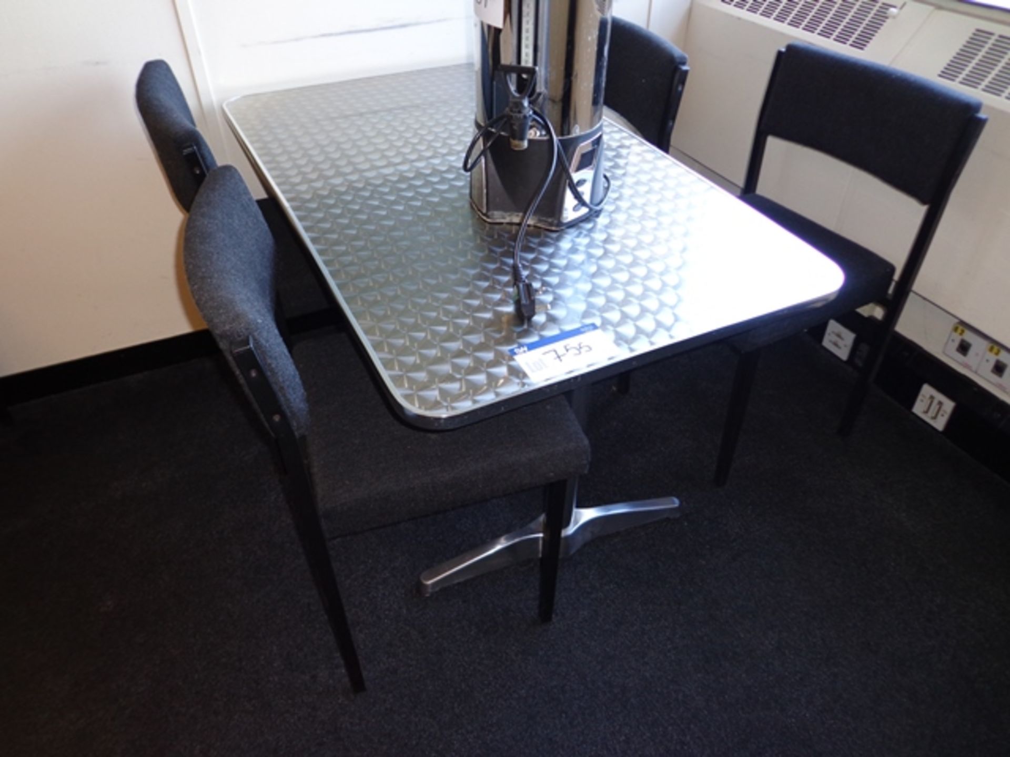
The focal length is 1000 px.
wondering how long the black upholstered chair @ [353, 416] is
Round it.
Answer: It measures roughly 0.7 metres.
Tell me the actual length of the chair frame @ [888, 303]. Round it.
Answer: Somewhere around 0.9 metres.
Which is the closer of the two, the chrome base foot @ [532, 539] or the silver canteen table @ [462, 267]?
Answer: The silver canteen table.
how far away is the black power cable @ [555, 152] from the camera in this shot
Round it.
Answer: Maybe 1.5 metres.
